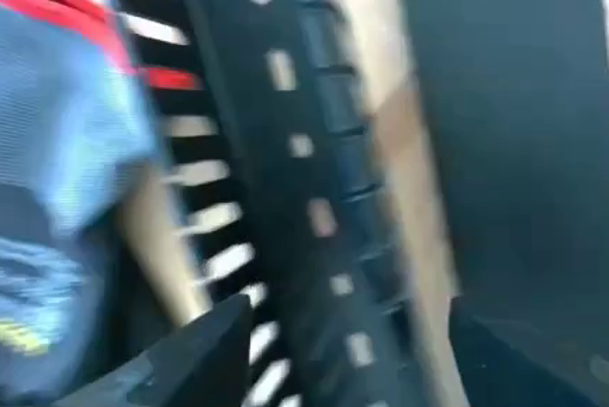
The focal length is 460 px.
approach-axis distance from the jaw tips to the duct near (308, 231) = 0.032 m
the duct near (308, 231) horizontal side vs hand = Left
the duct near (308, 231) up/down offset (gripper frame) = 0.010 m up
